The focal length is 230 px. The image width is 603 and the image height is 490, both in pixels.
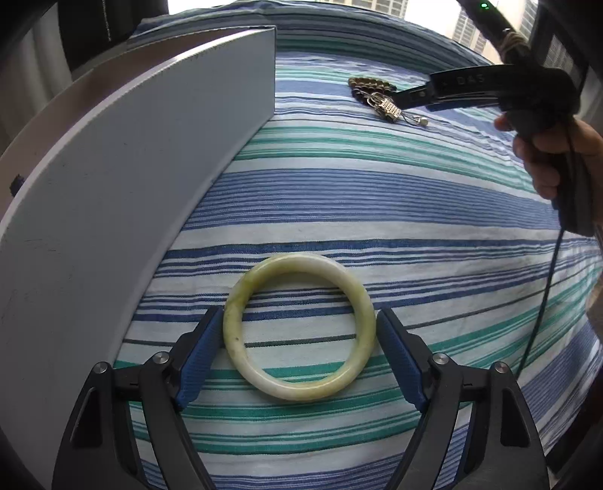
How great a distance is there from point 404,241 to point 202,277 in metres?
0.127

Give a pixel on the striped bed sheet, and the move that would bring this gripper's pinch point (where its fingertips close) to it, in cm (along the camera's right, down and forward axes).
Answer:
(377, 195), offset (5.7, -7.4, 3.0)

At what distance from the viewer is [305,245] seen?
13.7cm

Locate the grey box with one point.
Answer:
[132,169]

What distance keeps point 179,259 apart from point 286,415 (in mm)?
105

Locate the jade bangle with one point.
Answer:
(300, 328)

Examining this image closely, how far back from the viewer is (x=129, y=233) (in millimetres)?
92

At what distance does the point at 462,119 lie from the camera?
0.870 feet

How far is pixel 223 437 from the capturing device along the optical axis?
0.269 feet

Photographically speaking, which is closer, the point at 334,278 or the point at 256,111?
the point at 334,278

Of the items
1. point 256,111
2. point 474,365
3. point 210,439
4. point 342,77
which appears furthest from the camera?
point 342,77

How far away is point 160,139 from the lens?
0.090 meters

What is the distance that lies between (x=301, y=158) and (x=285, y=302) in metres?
0.113

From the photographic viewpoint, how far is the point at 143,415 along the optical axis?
80 millimetres

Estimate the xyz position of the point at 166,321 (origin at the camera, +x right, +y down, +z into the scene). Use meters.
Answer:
(-0.073, 0.040, 0.108)

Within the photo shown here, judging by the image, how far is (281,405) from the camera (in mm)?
93

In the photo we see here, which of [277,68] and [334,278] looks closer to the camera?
[334,278]

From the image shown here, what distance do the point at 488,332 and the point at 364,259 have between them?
10.7 centimetres

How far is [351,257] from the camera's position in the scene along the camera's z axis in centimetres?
13.5

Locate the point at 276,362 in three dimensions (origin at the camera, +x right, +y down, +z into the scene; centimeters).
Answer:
(-1.1, 5.6, 10.4)
